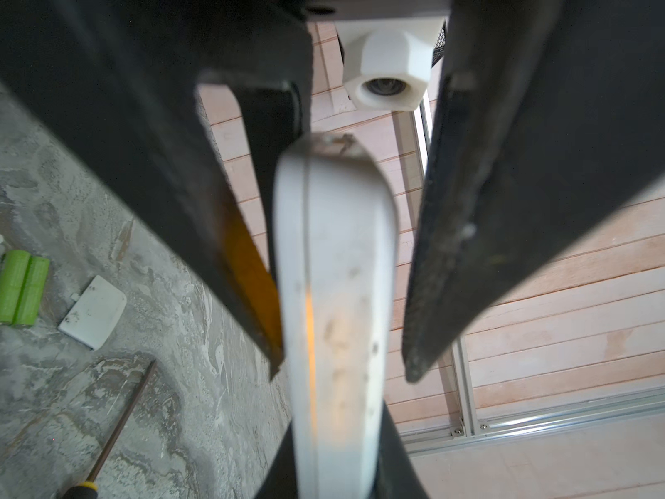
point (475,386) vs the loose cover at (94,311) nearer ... The loose cover at (94,311).
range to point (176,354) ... 30.7 cm.
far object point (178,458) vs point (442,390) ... Point (442,390).
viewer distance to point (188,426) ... 30.1 cm.
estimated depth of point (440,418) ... 70.0 cm.
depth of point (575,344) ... 63.4 cm.
